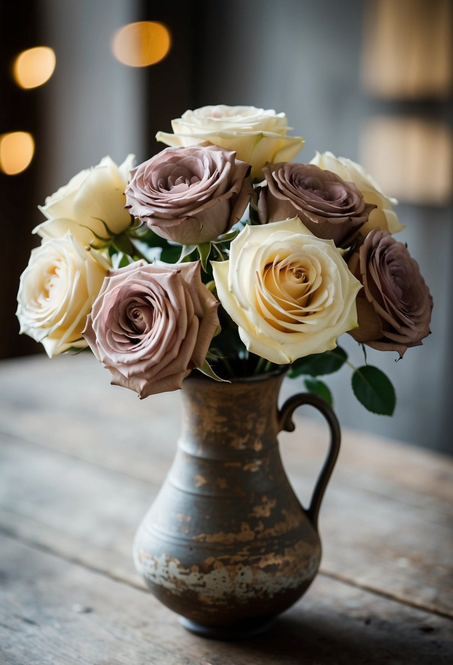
### Can I get the width of the cream rose seen at (286, 291), in cm?
Just about 9.8 centimetres.

### Need the rose bouquet seen at (223, 262)'s length. Give it in cm.
Around 27.1 centimetres, longest side.

### For this image, determine the depth of the mauve rose seen at (151, 326). Give it in cm.
I'd estimate 71.3 centimetres.

### I want to know how far the cream rose seen at (286, 291) is from the camera. Give it in cm.
About 71.5 centimetres from the camera.

